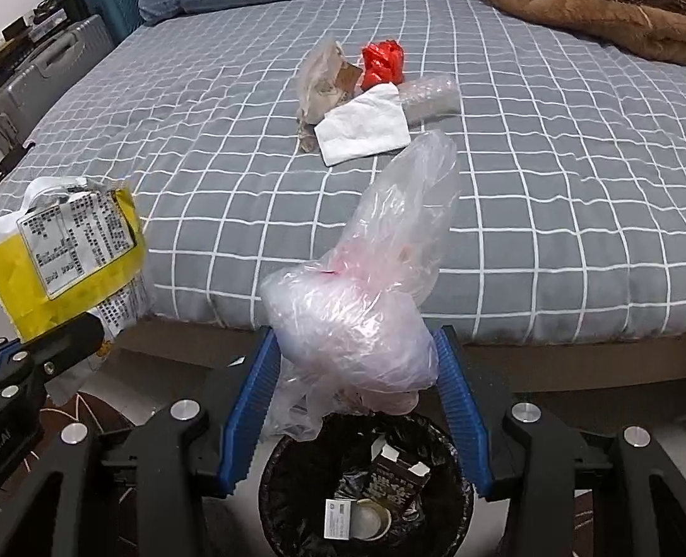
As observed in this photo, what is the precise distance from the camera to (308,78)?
1.281 ft

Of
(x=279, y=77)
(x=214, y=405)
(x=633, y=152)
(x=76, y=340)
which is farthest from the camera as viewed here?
(x=279, y=77)

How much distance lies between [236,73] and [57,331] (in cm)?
58.1

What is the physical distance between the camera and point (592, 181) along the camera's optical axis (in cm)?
33.2

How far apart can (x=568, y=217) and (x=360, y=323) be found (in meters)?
0.295

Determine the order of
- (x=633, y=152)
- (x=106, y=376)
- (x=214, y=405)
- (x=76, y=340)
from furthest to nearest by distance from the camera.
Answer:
(x=106, y=376) > (x=633, y=152) > (x=76, y=340) > (x=214, y=405)

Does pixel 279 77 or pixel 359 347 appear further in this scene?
pixel 279 77

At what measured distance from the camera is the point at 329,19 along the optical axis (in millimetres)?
702

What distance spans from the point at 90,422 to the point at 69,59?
1032mm

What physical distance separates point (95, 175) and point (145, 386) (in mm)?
620

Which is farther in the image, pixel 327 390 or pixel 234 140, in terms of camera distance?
pixel 234 140

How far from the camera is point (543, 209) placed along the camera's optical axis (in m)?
0.319

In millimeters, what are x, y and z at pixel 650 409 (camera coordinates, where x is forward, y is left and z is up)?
(612, -655, -305)

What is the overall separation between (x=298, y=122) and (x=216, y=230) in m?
0.188

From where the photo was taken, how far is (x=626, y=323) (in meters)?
0.283

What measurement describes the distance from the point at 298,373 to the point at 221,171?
0.355 metres

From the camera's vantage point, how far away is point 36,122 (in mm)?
715

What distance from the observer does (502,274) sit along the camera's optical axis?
30.3 centimetres

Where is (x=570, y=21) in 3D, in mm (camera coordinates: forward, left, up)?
(527, -435, 481)

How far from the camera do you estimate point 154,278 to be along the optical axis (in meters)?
0.379

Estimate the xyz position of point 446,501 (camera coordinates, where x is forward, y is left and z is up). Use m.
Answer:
(0.477, -0.142, -0.322)

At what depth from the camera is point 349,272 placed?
0.119 meters

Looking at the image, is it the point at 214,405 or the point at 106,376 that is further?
the point at 106,376
